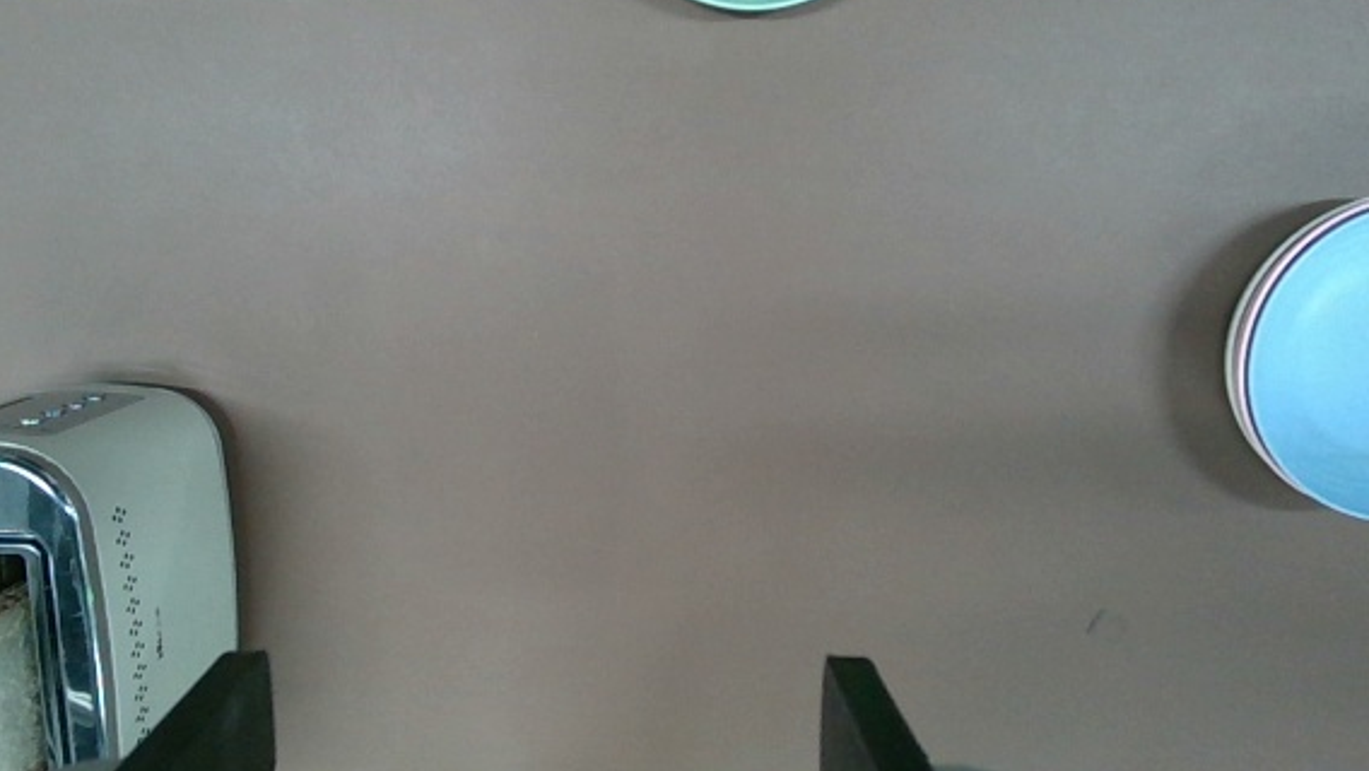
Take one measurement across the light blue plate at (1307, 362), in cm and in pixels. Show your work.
True size ≈ 15.1 cm
Edge pixels: (1306, 246), (1306, 492)
Size in the image = 492 − 246 = 246 px
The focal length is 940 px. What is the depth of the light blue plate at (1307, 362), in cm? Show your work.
Distance from the camera = focal length × true size / size in the image = 940 × 15.1 / 246 = 57.7 cm
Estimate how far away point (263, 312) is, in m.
0.64
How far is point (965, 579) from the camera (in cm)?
64.9
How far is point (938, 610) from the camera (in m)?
0.65
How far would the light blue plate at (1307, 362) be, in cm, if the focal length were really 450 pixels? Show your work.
Distance from the camera = focal length × true size / size in the image = 450 × 15.1 / 246 = 27.6 cm
